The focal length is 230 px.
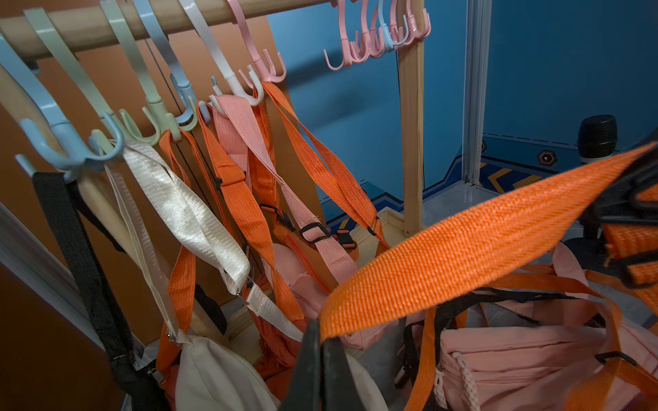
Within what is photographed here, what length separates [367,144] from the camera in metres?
0.694

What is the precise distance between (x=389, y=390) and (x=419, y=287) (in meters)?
0.424

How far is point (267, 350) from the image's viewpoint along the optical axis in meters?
0.444

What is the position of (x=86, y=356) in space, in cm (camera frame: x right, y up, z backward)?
(-52.9, -32.6, -51.7)

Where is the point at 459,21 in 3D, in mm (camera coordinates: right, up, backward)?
(397, 487, -663)

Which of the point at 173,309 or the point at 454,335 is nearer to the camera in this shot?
the point at 173,309

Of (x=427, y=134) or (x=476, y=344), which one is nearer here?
(x=476, y=344)

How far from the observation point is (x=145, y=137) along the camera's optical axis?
272mm

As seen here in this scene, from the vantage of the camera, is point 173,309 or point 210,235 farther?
point 173,309

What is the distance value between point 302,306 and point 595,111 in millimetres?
778

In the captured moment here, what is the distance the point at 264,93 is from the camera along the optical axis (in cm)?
29.2

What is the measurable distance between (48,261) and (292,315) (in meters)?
0.551

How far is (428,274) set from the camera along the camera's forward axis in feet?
0.280

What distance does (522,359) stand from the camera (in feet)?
1.091

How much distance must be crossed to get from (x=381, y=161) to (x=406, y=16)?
15.70 inches

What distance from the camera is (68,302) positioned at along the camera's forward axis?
1.663 ft

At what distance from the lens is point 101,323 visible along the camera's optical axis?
24.8cm

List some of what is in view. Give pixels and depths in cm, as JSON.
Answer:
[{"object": "strap", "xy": [463, 245], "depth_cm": 8.5}, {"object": "pink hook", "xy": [264, 70], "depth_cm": 31.2}]
